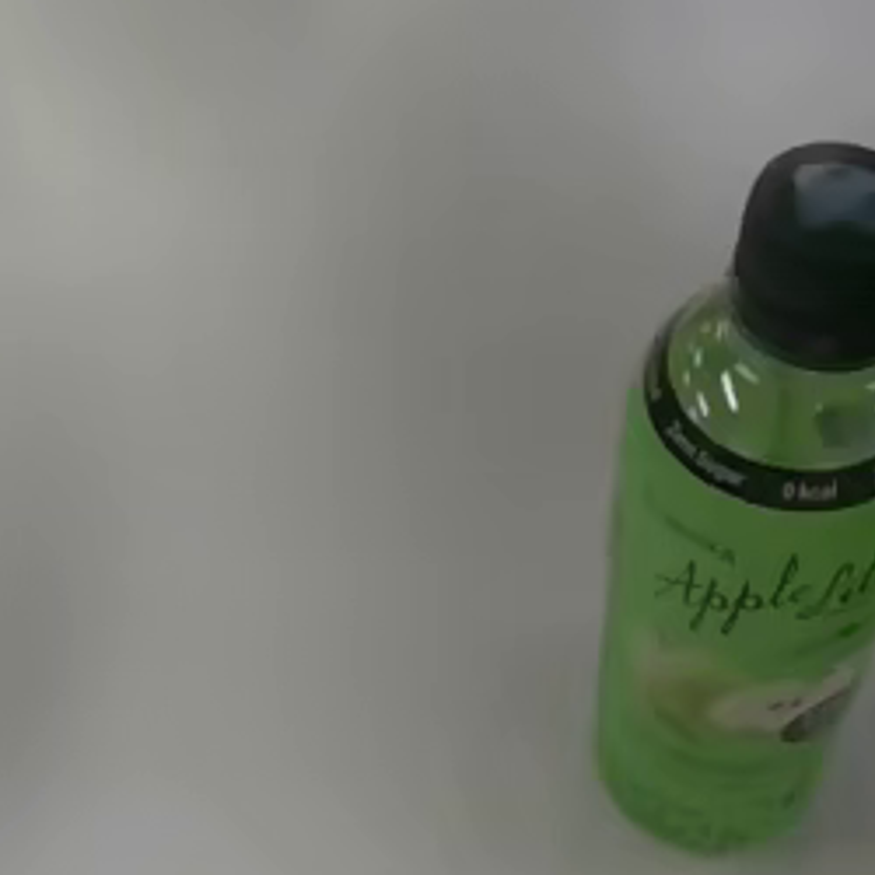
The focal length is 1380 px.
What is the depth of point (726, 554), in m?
0.25
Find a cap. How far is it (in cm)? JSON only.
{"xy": [824, 257], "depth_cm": 21.3}
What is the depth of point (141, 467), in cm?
44.2
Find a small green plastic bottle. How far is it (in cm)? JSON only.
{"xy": [775, 474], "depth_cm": 24.1}
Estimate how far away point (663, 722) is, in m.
0.32
